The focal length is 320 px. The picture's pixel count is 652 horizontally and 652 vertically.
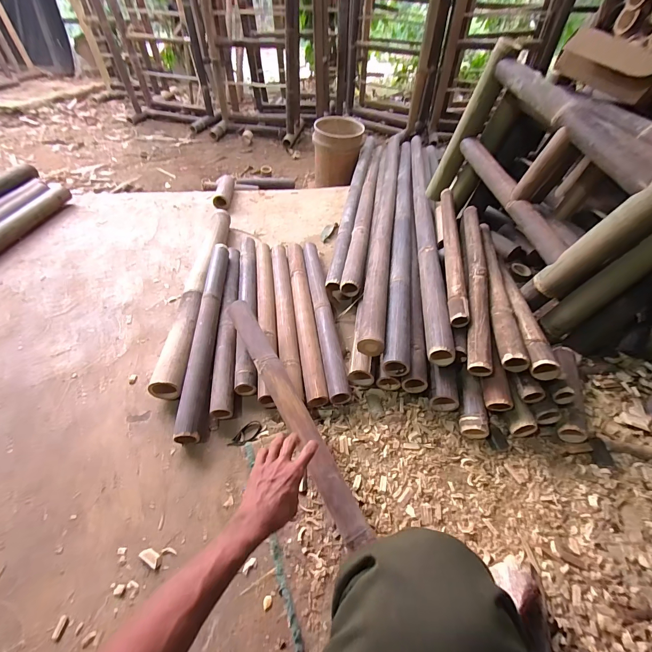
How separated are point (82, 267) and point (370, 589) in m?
1.356

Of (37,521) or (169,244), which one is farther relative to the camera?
(169,244)

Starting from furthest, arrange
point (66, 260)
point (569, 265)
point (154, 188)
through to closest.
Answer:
1. point (154, 188)
2. point (66, 260)
3. point (569, 265)

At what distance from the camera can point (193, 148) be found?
7.825 feet

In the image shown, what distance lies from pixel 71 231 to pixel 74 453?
0.998 metres

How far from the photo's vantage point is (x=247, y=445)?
719 mm

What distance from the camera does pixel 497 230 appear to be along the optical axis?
125.1cm

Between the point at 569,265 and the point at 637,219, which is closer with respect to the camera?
the point at 637,219

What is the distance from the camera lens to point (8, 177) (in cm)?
133.9

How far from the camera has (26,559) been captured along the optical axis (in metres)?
0.578

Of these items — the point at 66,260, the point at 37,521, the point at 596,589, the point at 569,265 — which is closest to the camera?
the point at 596,589

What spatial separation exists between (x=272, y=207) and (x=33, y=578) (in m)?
1.395

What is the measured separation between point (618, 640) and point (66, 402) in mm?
1181

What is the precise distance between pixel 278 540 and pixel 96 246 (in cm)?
124.6

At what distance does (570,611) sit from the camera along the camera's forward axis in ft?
1.751

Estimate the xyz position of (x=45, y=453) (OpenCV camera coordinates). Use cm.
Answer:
(-61.6, 28.0, 70.2)

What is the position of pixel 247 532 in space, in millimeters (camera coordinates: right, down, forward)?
(-104, 275, 426)

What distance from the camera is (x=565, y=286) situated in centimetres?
81.9

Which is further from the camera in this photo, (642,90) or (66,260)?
(66,260)

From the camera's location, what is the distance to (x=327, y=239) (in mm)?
1284

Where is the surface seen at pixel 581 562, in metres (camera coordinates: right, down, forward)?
(0.462, 0.428, 0.579)

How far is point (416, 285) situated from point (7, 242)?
58.36 inches

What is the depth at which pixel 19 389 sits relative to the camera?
809 mm
